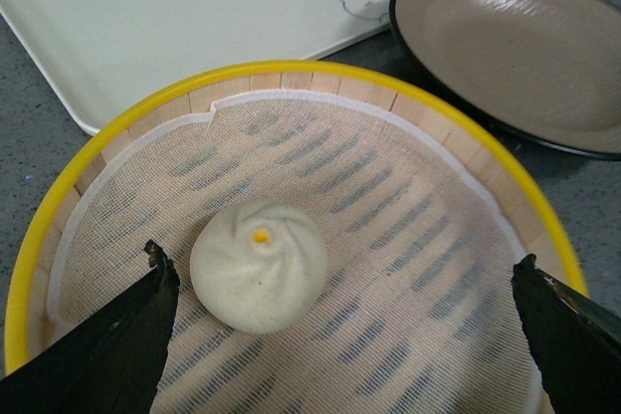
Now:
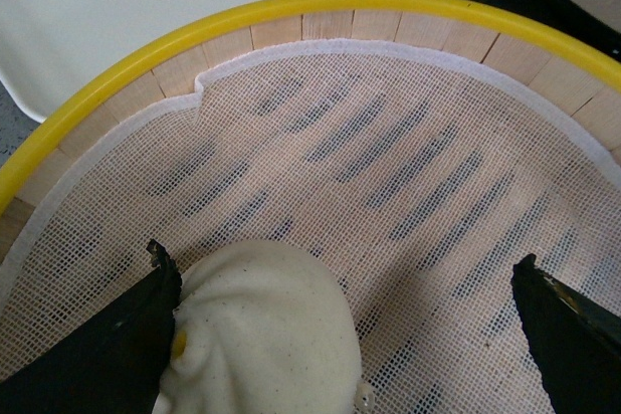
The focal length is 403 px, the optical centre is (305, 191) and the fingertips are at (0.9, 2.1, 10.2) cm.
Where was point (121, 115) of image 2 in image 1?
[164, 118]
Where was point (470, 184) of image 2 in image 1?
[383, 184]
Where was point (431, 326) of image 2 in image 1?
[354, 263]
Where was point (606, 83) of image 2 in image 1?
[455, 123]
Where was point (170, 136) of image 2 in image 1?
[189, 140]
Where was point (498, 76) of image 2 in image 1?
[400, 120]
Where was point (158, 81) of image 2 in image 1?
[189, 101]
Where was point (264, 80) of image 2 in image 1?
[254, 112]
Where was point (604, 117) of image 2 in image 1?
[458, 144]
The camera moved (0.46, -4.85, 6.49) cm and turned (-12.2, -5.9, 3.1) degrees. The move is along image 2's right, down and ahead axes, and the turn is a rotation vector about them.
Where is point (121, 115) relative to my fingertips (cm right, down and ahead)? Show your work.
In image 1: (164, 118)
Lens distortion: small
With the camera's turn undone = (164, 118) rotated by (12.2, 5.9, -3.1) degrees = (196, 35)
Disparity in y = 35 - 115 = -80 px
Pixels from centre = 35 - 191 = -156 px
Depth = (focal length · move down - pixels from centre · move ahead) / disparity = (403 · (-4.85) - (-156) · 6.49) / (-80) = (-1954.55 - (-1012.44)) / (-80) = -942.11 / (-80) = 11.8 cm
Right of the camera = (x - centre x) · depth / focal length = (121 - 305) · 11.8 / 403 = -5.4 cm
Down from the camera = (y - centre y) · depth / focal length = (115 - 191) · 11.8 / 403 = -2.2 cm
From the fingertips = (right, down, depth) - fingertips = (-5.4, -2.2, 11.8) - (0.9, 2.1, 10.2) = (-6.3, -4.3, 1.6) cm
Between the fingers? no
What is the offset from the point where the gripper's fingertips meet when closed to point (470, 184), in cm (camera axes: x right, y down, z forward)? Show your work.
In image 1: (383, 184)
Lens distortion: small
With the camera's turn undone = (383, 184) rotated by (12.2, 5.9, -3.1) degrees = (427, 89)
Disparity in y = 89 - 184 = -95 px
Pixels from centre = 89 - 191 = -102 px
Depth = (focal length · move down - pixels from centre · move ahead) / disparity = (403 · (-4.85) - (-102) · 6.49) / (-95) = (-1954.55 - (-661.98)) / (-95) = -1292.57 / (-95) = 13.6 cm
Right of the camera = (x - centre x) · depth / focal length = (470 - 305) · 13.6 / 403 = 5.6 cm
Down from the camera = (y - centre y) · depth / focal length = (184 - 191) · 13.6 / 403 = -0.2 cm
From the fingertips = (right, down, depth) - fingertips = (5.6, -0.2, 13.6) - (0.9, 2.1, 10.2) = (4.7, -2.3, 3.4) cm
Between the fingers? no
